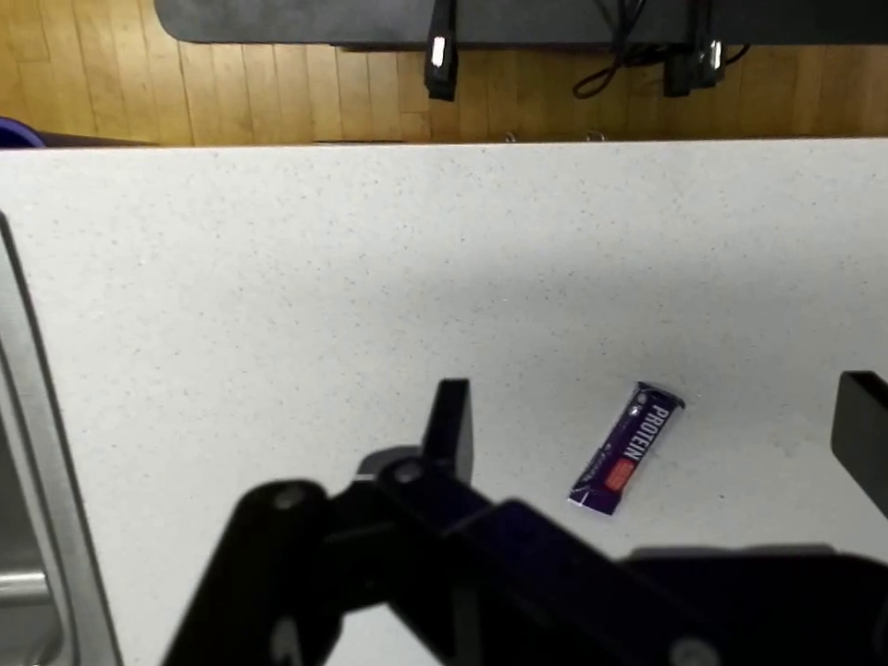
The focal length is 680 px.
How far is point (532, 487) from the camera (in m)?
0.656
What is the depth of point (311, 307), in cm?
58.1
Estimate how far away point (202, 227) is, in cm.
55.2
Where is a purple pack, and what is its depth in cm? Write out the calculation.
Pixel: (627, 451)
Opposite edges: (589, 509), (663, 390)
Apparent size = sqrt((663 - 589)^2 + (509 - 390)^2) = 140 px
Real size ≈ 13.8 cm
Distance from the camera = focal length * real size / apparent size = 680 * 13.8 / 140 = 67.0 cm
